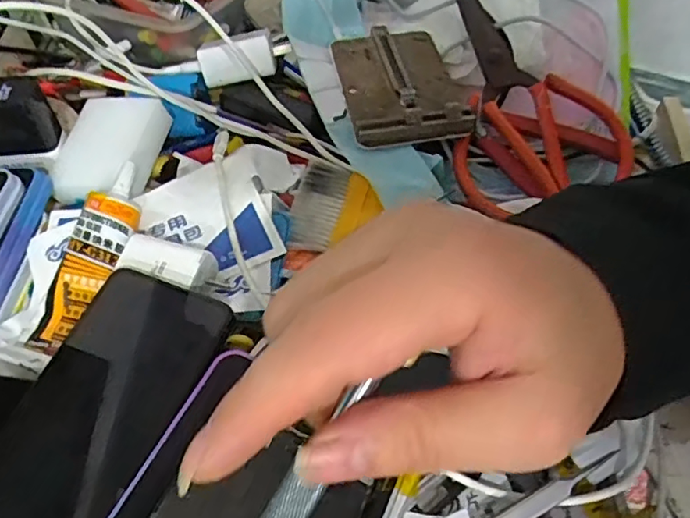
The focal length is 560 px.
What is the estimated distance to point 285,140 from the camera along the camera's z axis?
39.0 centimetres

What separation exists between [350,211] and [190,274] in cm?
11.0

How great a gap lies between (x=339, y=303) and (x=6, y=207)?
281 millimetres

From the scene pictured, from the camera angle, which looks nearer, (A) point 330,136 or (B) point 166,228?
(B) point 166,228

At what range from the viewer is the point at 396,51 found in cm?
41.3

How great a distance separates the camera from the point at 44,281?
1.073ft

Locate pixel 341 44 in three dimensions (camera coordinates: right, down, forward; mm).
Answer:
(-3, -165, 430)

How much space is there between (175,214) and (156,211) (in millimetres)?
12

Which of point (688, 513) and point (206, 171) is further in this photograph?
point (206, 171)

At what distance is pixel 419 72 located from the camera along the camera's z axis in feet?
1.311

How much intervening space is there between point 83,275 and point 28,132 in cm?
11.7

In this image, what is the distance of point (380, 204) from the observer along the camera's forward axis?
1.153ft

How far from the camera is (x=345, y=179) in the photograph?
365 millimetres

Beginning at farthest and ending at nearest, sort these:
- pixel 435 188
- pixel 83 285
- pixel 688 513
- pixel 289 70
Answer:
pixel 289 70 → pixel 435 188 → pixel 83 285 → pixel 688 513

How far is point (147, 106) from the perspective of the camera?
14.76 inches

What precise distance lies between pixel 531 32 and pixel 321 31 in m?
0.159

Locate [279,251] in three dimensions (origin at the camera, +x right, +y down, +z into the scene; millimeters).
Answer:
(-38, -4, 329)

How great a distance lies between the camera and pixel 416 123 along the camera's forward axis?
0.366 meters

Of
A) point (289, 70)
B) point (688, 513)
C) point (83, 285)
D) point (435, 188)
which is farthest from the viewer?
point (289, 70)

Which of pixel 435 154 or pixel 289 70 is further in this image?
pixel 289 70

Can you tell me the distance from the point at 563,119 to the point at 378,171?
14.0 cm

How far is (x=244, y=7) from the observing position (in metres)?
0.468

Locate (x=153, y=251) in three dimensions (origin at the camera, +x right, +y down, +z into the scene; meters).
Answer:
(-0.103, -0.004, 0.301)
